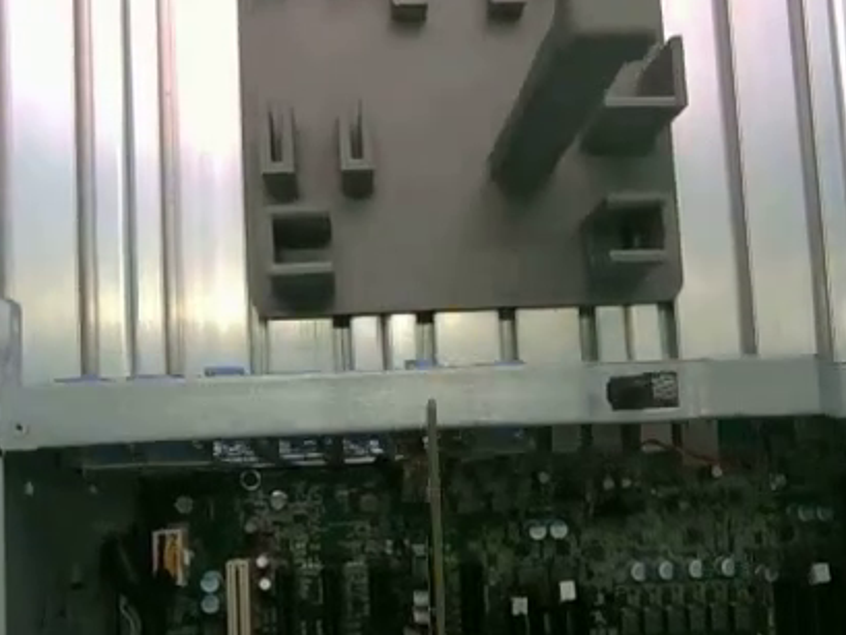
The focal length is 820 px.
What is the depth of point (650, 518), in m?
0.372
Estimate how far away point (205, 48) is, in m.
0.397
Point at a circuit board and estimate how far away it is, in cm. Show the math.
Pixel: (617, 555)
Endpoints: (166, 624), (774, 624)
Apparent span = 774 - 166 = 608 px
Real span ~ 27.3 cm
Distance = focal length * real span / apparent span = 820 * 27.3 / 608 = 36.8 cm
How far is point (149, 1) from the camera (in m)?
0.398
